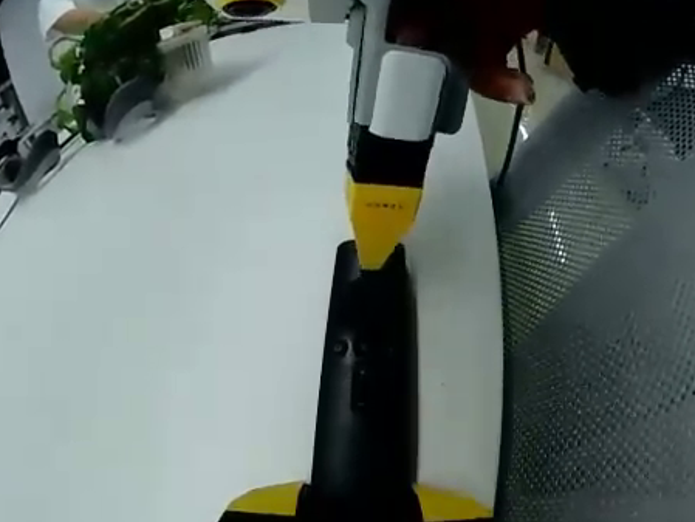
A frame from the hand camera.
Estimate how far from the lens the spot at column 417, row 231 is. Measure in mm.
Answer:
approximately 201 mm
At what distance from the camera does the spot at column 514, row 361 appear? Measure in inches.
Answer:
approximately 5.6 in
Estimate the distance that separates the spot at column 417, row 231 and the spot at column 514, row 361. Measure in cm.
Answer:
approximately 9.8 cm
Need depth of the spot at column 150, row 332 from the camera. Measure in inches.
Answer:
approximately 6.5 in
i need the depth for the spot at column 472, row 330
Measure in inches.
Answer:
approximately 6.0 in
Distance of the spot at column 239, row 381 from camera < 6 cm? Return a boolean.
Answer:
false
